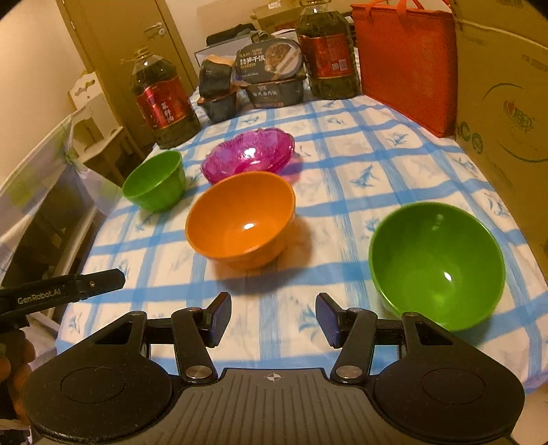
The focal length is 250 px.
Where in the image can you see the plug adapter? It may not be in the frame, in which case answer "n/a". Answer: n/a
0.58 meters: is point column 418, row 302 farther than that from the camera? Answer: No
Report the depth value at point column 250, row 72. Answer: Approx. 0.642 meters
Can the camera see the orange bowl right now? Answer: Yes
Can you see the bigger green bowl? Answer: Yes
